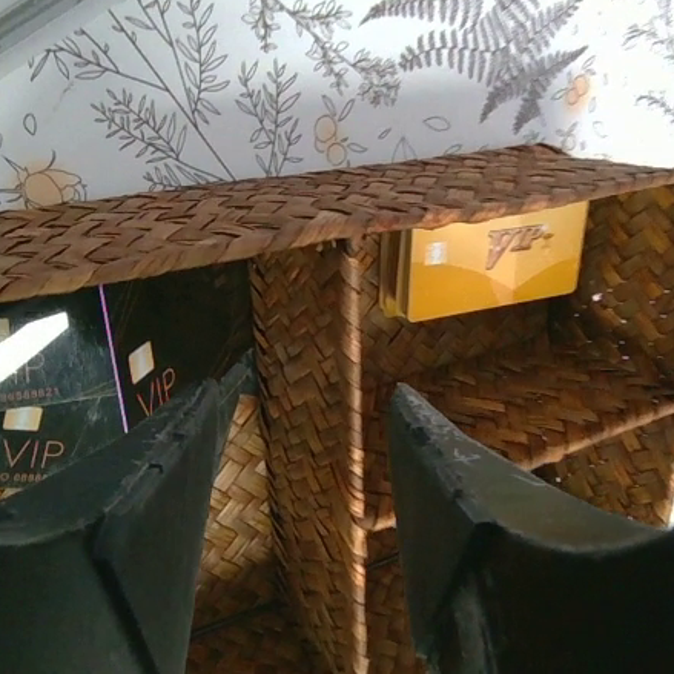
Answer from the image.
How much does the wrist need to advance for the fingertips to be even with the wicker tray at (x=556, y=375)? Approximately 3.2 inches
